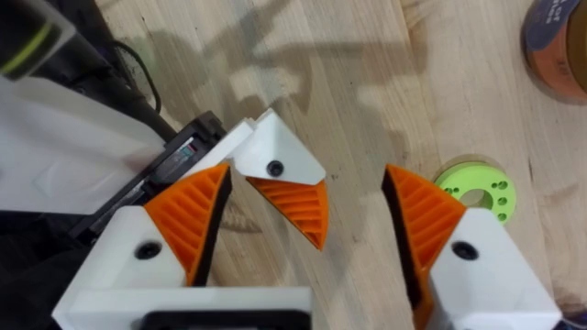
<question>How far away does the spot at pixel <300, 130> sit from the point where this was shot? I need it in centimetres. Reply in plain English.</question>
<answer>The spot at pixel <300, 130> has a depth from the camera of 37.5 cm.</answer>
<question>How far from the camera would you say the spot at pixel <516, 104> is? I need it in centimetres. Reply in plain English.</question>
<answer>The distance from the camera to the spot at pixel <516, 104> is 34.8 cm.</answer>
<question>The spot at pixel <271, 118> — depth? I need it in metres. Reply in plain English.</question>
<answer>Relative to the camera, the spot at pixel <271, 118> sits at a depth of 0.213 m.</answer>
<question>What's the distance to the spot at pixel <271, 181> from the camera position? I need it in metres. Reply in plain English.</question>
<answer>The camera is separated from the spot at pixel <271, 181> by 0.233 m.</answer>
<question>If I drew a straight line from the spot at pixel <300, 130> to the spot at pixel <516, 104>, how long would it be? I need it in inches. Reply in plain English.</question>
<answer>Straight-line distance, the spot at pixel <300, 130> to the spot at pixel <516, 104>: 8.9 in.</answer>
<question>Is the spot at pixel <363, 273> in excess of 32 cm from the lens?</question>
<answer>yes</answer>
